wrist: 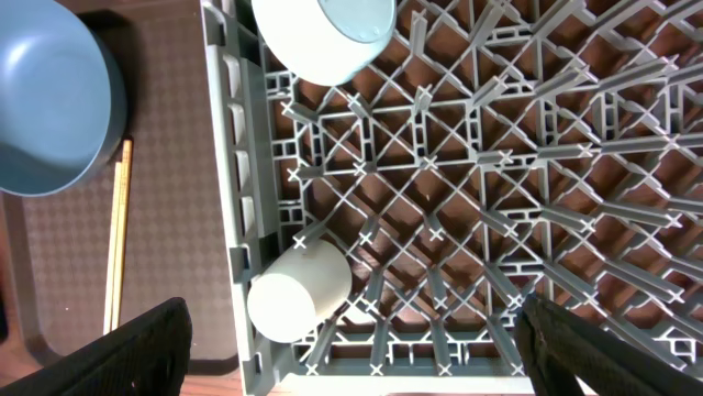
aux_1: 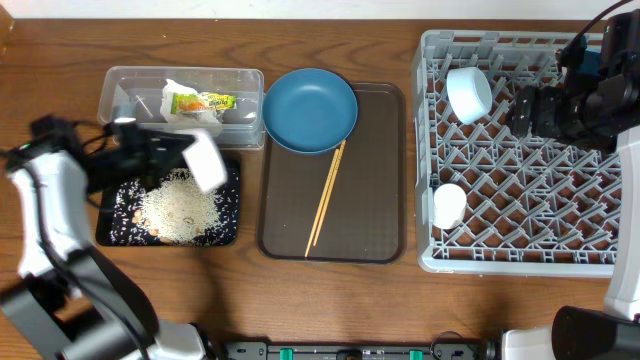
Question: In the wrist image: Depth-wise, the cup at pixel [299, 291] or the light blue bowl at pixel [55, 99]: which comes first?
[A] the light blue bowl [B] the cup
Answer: [B]

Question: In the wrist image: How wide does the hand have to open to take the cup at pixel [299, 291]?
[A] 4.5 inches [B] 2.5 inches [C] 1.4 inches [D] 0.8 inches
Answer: [B]

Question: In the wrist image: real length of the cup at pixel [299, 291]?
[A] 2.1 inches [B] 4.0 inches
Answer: [B]

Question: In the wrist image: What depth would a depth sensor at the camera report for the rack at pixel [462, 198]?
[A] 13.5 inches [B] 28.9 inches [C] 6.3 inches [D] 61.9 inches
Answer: [A]

